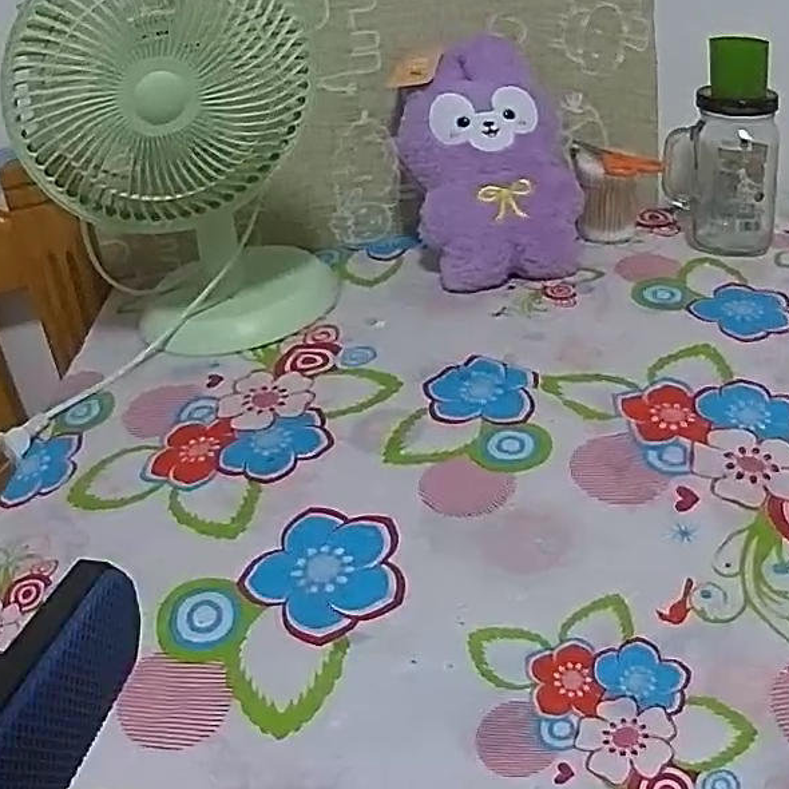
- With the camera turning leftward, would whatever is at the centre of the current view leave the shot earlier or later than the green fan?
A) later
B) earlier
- B)
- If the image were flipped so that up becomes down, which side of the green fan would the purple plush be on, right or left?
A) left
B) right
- B)
